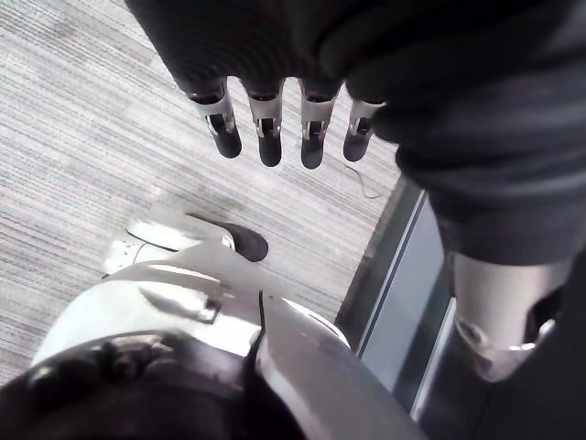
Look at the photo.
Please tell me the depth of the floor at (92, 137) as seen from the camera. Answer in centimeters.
Approximately 49.3 cm.

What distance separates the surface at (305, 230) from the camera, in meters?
Approximately 0.592 m.

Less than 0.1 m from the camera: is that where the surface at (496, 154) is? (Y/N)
Y.

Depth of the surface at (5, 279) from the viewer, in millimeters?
Approximately 463 mm.

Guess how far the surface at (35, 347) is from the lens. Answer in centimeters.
Approximately 48.1 cm.

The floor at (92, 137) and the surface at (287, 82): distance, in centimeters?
Approximately 37.6 cm.

